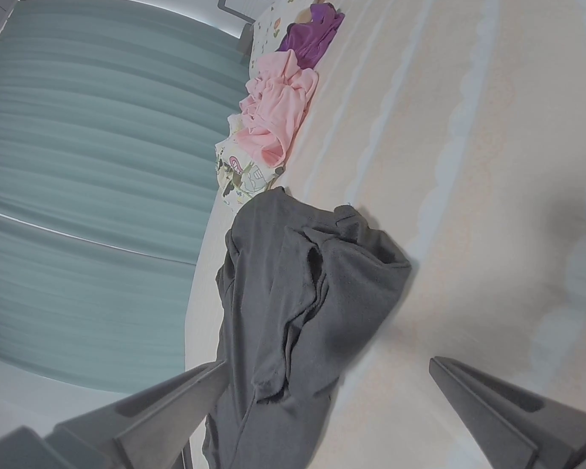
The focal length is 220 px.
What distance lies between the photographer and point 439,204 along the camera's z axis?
10.0 centimetres

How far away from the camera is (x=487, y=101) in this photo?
8.2 cm

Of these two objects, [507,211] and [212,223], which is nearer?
[507,211]

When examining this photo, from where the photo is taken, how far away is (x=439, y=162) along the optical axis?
105mm

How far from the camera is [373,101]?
0.580ft

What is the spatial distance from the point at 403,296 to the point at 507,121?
0.106 metres

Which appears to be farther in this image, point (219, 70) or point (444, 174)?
point (219, 70)

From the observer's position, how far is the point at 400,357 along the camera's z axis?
0.093 metres

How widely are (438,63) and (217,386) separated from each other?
23.5 cm

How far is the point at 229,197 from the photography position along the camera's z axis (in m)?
0.400

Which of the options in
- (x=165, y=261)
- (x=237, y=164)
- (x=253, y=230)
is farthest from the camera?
(x=165, y=261)

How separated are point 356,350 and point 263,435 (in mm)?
164

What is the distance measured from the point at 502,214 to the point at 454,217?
0.023 m

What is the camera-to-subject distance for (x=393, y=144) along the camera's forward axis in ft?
0.466

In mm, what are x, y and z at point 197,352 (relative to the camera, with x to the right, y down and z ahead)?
(-343, 398, 682)

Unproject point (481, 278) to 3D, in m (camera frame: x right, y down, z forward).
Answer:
(0.079, 0.018, 0.072)

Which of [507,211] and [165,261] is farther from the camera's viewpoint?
[165,261]

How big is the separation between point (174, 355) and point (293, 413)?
92.59 inches

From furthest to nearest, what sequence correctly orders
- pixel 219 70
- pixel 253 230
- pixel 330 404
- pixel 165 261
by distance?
pixel 165 261, pixel 219 70, pixel 253 230, pixel 330 404

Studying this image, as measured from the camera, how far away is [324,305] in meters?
0.141

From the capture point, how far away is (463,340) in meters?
0.070

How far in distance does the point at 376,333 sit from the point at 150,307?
2072 mm

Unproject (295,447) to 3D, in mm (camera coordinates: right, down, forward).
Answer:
(-3, 163, 126)
